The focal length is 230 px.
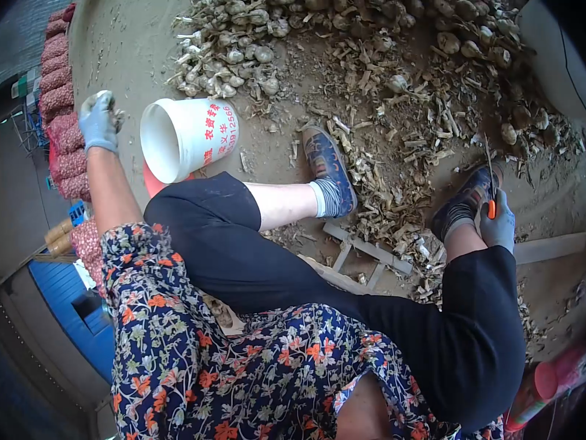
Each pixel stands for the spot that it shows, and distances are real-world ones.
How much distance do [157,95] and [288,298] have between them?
101.9cm

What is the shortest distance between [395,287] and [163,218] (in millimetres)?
650

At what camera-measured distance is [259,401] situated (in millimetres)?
148

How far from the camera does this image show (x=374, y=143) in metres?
0.485

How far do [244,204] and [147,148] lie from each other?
483mm

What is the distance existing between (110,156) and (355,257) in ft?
2.121

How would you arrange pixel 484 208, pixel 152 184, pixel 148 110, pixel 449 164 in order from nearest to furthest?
pixel 484 208, pixel 449 164, pixel 148 110, pixel 152 184

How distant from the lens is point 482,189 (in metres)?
0.350

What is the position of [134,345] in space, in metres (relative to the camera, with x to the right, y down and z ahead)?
(-0.144, 0.114, 0.144)

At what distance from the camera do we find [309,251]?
735 millimetres

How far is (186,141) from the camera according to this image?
0.499m

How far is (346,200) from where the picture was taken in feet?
1.746

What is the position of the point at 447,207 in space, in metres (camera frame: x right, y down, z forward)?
(0.339, -0.030, 0.407)

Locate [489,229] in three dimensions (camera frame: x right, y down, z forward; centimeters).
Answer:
(34.2, 1.2, 27.7)

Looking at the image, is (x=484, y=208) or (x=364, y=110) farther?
(x=364, y=110)

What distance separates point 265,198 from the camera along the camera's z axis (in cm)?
42.1

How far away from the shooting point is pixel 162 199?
343mm

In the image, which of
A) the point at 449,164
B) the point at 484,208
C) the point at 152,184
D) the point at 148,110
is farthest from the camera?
the point at 152,184

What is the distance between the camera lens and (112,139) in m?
0.259

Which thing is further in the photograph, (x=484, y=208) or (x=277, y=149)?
(x=277, y=149)

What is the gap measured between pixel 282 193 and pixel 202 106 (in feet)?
1.198

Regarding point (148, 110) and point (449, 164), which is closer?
point (449, 164)

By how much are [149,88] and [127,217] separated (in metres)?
0.950
